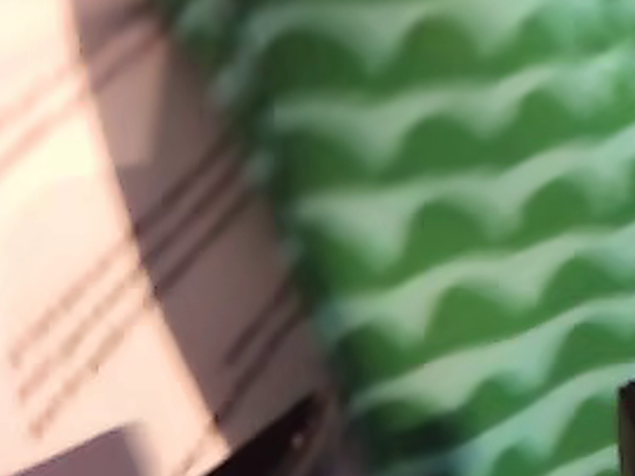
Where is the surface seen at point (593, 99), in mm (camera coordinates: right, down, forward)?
(44, -22, 166)

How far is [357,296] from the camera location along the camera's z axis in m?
0.153

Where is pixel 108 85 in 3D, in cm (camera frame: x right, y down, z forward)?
(-3.4, -2.5, 17.8)

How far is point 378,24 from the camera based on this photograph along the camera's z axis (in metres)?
0.149

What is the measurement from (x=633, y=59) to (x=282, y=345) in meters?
0.079

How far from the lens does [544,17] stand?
0.159 meters

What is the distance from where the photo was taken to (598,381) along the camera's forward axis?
17.3cm

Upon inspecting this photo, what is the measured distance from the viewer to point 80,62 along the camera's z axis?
176 mm

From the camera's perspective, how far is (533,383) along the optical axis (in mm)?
164

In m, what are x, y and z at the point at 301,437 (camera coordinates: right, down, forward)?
(-0.002, 0.022, 0.118)

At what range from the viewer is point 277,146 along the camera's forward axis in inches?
6.11

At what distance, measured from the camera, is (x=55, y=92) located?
0.172 metres

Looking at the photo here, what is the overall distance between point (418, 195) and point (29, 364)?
0.204ft

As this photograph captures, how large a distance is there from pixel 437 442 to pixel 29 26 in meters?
0.090

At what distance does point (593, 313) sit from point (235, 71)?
0.229ft

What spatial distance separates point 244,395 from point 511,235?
5.4cm

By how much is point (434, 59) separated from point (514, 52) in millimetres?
14

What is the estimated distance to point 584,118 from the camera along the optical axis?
16.5 centimetres
